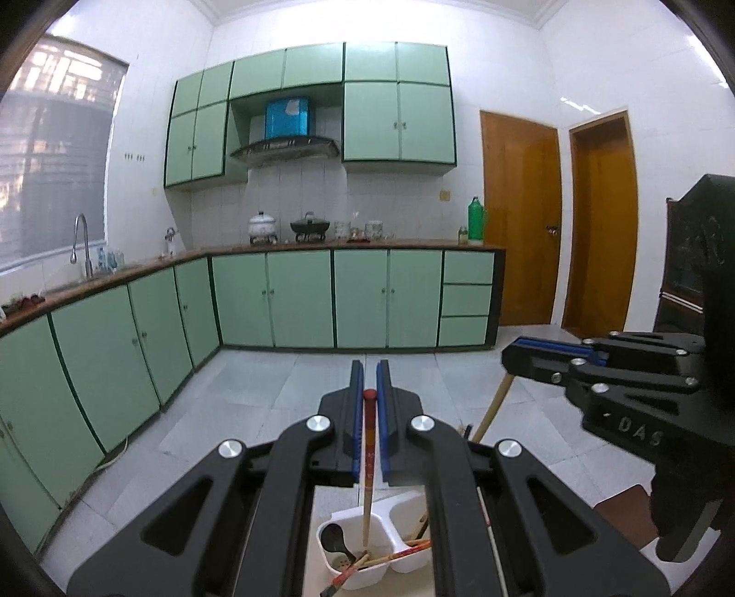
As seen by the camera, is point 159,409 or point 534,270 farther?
point 534,270

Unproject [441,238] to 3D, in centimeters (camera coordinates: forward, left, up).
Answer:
(233.3, -61.4, 54.1)

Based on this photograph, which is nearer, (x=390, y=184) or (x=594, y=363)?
(x=594, y=363)

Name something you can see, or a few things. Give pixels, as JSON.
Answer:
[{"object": "white utensil holder", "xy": [367, 546]}, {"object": "red-topped chopstick", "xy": [367, 464]}]

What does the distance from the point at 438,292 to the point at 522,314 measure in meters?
1.257

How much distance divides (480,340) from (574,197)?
172.8cm

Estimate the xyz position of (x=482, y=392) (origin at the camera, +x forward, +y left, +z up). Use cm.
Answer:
(150.2, -65.8, -53.5)

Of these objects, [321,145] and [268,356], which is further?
[268,356]

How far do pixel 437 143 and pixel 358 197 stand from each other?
2.679 ft

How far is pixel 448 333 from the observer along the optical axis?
77.31 inches

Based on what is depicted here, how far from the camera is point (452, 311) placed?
1.915 meters

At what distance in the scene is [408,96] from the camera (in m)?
1.590

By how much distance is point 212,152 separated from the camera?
1706 mm

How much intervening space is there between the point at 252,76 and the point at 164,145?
0.942 meters

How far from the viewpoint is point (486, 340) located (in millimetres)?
1978

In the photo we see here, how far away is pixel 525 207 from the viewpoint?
2237 millimetres

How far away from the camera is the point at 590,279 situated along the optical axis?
6.955 ft

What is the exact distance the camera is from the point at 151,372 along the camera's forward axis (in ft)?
3.727
